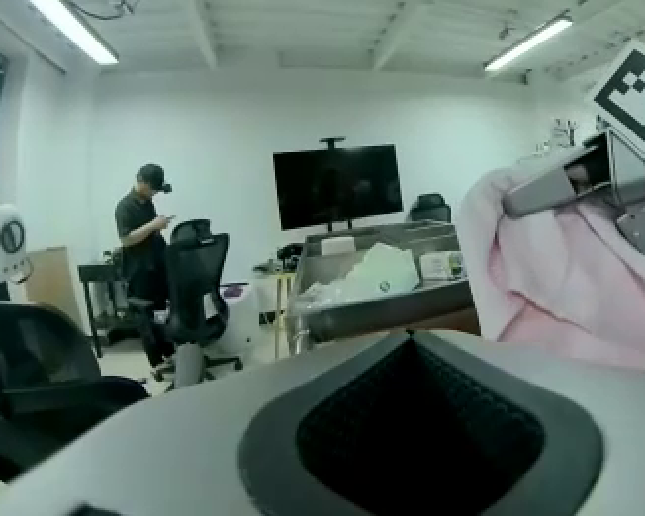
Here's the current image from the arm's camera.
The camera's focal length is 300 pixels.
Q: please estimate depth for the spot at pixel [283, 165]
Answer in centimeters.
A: around 265.6 centimeters
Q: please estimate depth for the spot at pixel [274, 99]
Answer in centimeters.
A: around 293.5 centimeters
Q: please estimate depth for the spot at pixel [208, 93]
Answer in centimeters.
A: around 283.9 centimeters
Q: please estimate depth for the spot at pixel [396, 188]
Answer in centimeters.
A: around 286.7 centimeters
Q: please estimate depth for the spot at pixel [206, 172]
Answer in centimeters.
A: around 300.3 centimeters
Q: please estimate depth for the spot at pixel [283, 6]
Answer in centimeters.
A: around 204.6 centimeters
